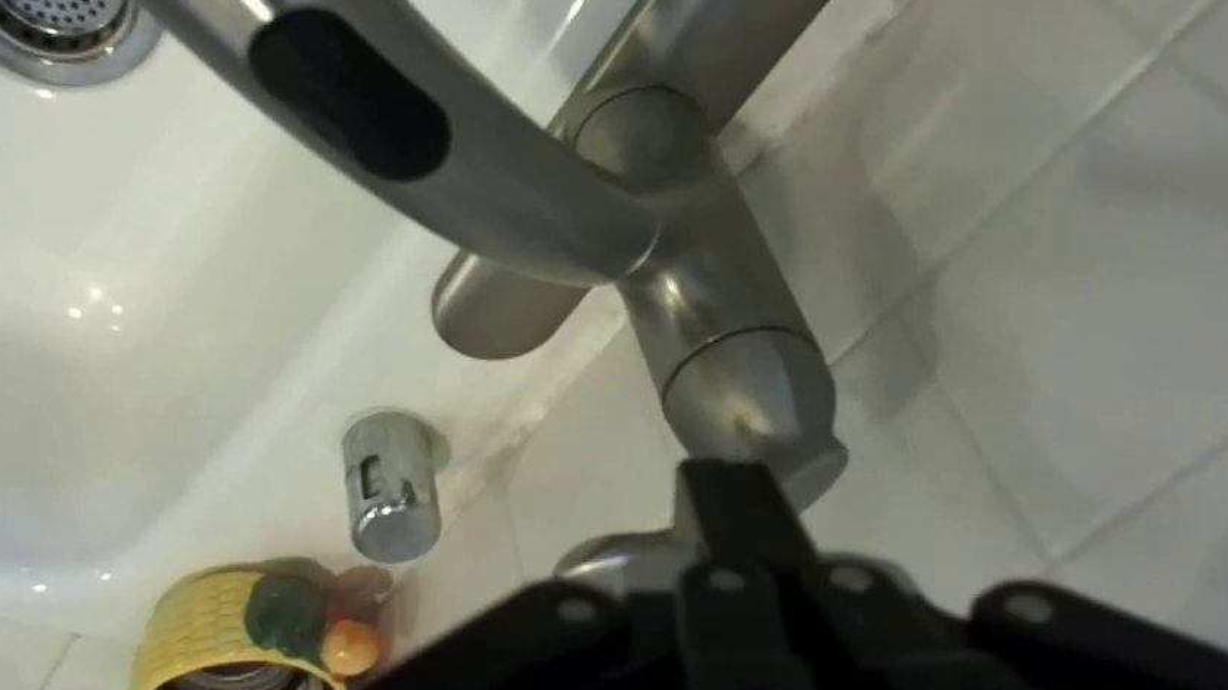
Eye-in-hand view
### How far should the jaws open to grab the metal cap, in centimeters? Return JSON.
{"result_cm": 4.3}

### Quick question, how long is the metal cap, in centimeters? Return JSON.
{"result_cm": 7.7}

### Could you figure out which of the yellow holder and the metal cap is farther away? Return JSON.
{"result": "yellow holder"}

